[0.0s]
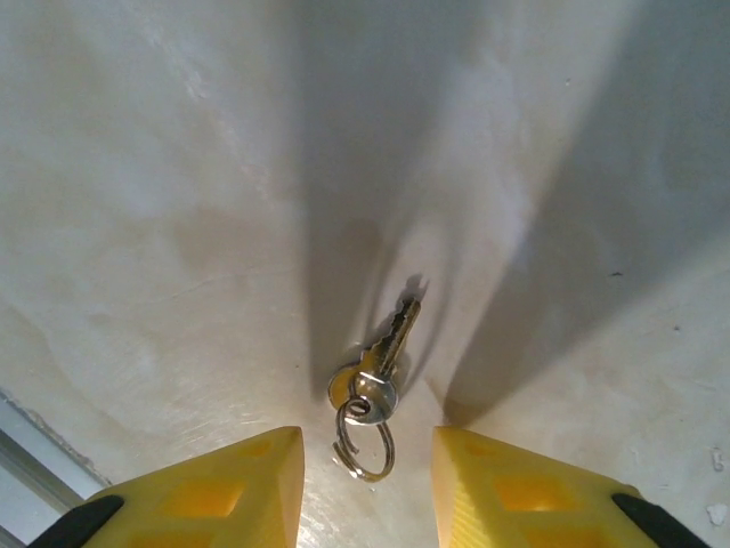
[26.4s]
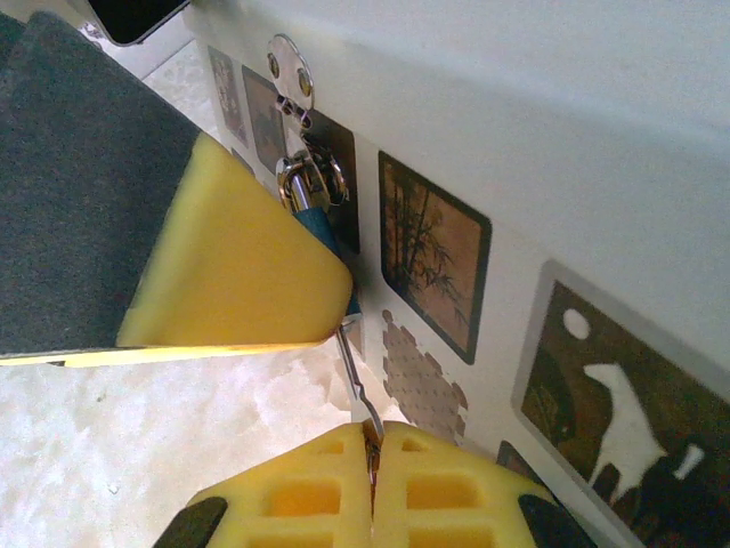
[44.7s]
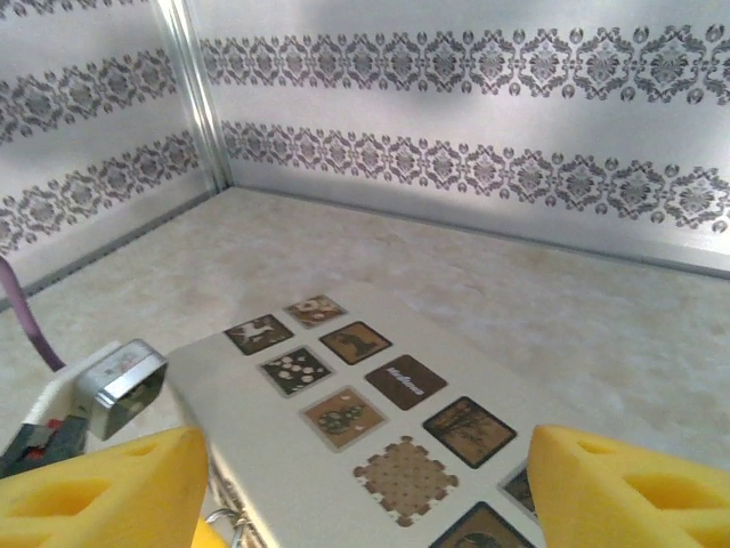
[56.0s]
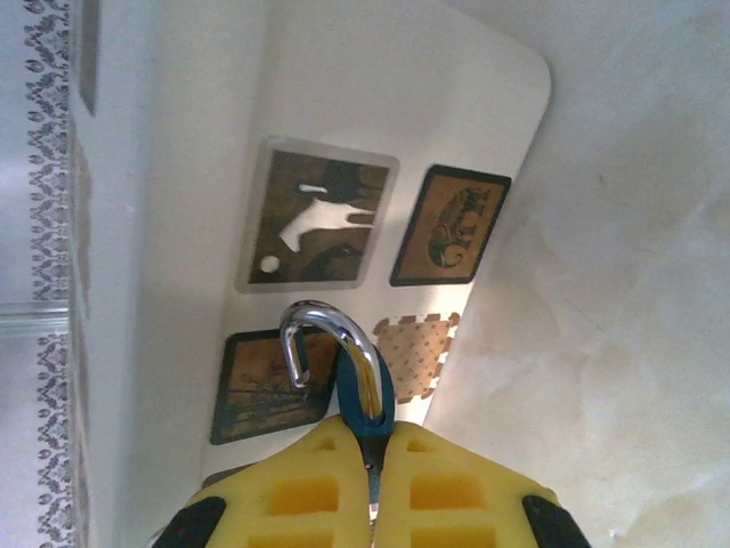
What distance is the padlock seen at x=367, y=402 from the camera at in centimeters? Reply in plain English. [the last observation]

Estimated at 8.6 cm.

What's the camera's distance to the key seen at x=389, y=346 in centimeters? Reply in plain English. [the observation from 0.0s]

Depth: 8.4 cm.

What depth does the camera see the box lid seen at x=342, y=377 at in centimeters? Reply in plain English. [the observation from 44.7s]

It's roughly 28.4 cm from the lens.

